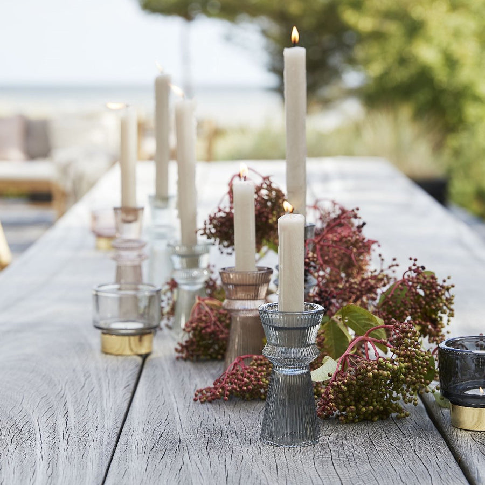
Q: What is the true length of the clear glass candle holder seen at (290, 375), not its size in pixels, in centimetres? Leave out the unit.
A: 11.3
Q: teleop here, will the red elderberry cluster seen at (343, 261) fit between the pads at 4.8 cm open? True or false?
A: false
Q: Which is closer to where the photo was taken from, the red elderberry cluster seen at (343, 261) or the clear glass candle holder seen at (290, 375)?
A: clear glass candle holder
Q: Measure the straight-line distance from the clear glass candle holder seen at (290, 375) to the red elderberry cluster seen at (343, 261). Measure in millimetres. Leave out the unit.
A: 237
